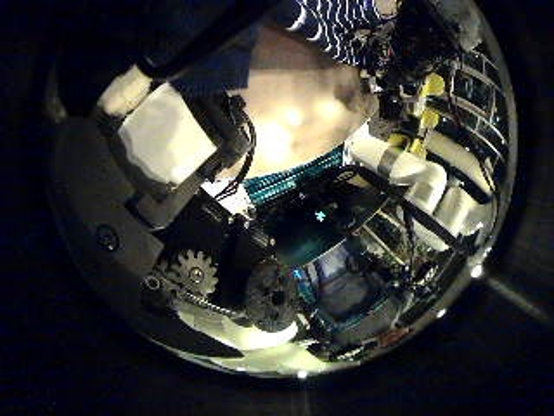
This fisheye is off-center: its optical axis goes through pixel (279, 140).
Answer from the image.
<question>Give the depth of point (250, 94) relative to the camera. Give it in mm. A rough figure will do.</question>
<answer>In camera coordinates, point (250, 94) has a depth of 169 millimeters.</answer>
<question>Point (250, 94) is how far from point (296, 188) in mm? A rough figure will do.</question>
<answer>Between point (296, 188) and point (250, 94), the distance is 311 millimeters.</answer>
<question>From where the camera stands, is point (251, 101) or point (352, 118) closer?</question>
<answer>Depth-wise, of point (251, 101) and point (352, 118), the nearer is point (251, 101).</answer>
<question>How far away from the viewer does point (309, 165) sit in mm? A rough figure will do.</question>
<answer>Point (309, 165) has a depth from the camera of 371 millimeters.</answer>
<question>Estimate depth: point (253, 175). Give it in mm. A rough figure will do.</question>
<answer>Measured from the camera, point (253, 175) is 225 millimeters away.</answer>
